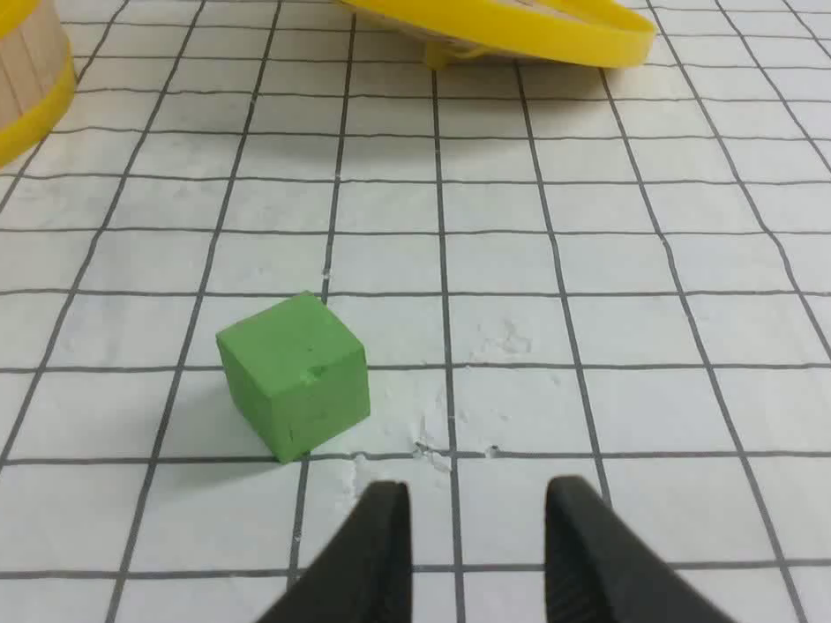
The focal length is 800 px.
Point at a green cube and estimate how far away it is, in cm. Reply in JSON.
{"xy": [295, 367], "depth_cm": 24.4}
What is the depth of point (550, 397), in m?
0.29
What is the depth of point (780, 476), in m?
0.27
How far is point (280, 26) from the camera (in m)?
0.51
